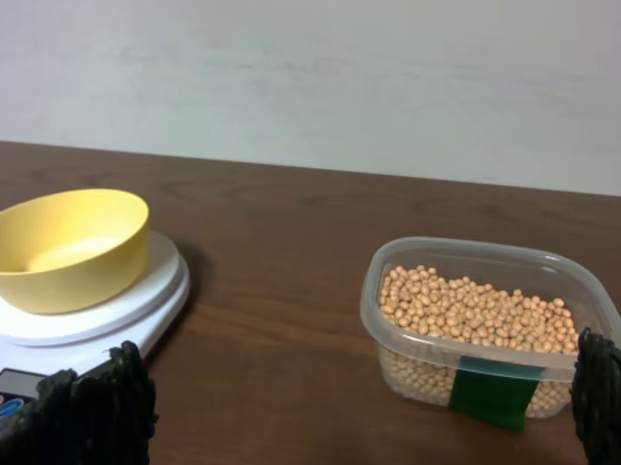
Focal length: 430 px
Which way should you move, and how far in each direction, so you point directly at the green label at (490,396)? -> Right 0.083 metres; down 0.125 metres.
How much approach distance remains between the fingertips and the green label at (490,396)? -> 0.123 metres.
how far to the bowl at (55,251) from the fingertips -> 0.349 metres.
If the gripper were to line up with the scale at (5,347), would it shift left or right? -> Left.
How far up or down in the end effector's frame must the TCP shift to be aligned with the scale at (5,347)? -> Down 0.121 metres.
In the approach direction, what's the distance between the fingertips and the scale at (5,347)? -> 0.159 metres.
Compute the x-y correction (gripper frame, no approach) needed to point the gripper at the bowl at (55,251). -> Left 0.244 metres; down 0.085 metres.
